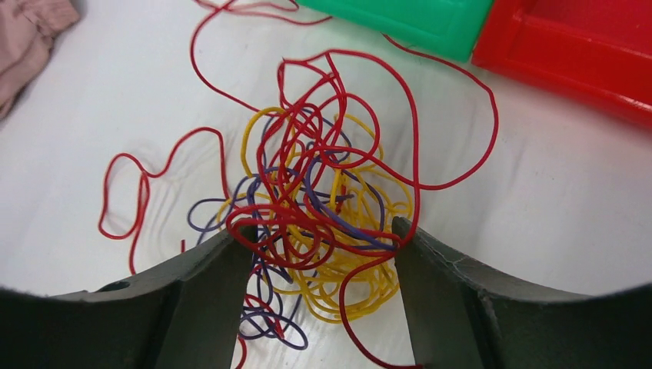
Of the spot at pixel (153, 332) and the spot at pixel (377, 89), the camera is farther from the spot at pixel (377, 89).
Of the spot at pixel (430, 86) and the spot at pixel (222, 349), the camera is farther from the spot at pixel (430, 86).
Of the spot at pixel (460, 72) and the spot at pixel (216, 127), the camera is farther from the spot at pixel (216, 127).
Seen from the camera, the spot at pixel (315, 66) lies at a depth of 23.5 cm.
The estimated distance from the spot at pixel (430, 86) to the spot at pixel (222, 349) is 18.3 cm.
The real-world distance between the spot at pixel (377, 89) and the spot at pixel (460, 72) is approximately 5.1 cm.
